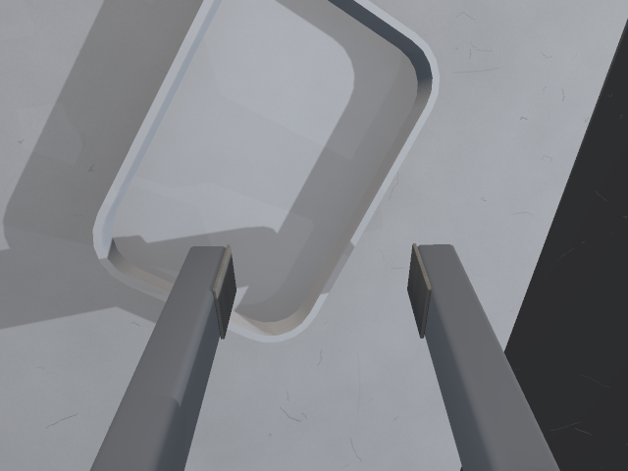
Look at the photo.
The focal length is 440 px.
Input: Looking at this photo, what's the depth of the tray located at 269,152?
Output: About 16.5 cm.
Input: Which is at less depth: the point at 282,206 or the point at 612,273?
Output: The point at 282,206.
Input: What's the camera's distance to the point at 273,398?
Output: About 18.9 cm.
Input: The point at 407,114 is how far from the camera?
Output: About 17.1 cm.
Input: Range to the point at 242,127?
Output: About 16.2 cm.
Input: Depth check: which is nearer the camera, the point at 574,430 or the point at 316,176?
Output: The point at 316,176.
